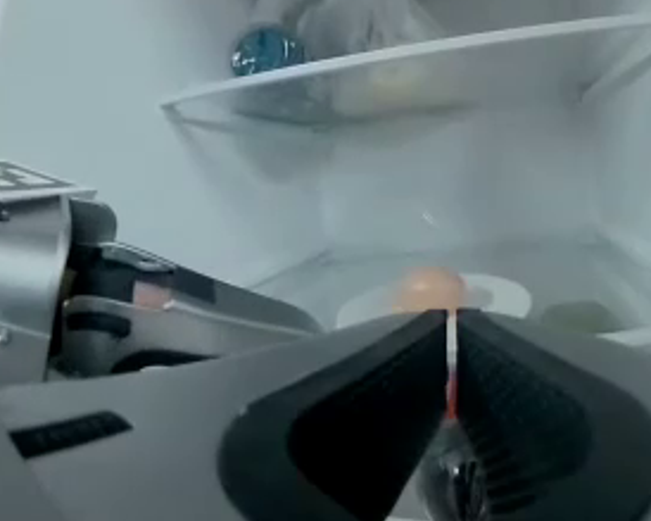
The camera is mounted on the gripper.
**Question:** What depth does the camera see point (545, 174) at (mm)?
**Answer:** 401 mm

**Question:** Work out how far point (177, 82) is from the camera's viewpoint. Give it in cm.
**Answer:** 31 cm

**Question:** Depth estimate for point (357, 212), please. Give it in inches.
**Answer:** 21 in

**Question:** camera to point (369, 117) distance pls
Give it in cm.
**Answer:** 47 cm

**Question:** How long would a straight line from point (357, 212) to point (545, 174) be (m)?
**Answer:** 0.28 m

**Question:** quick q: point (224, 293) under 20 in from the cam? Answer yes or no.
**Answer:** yes

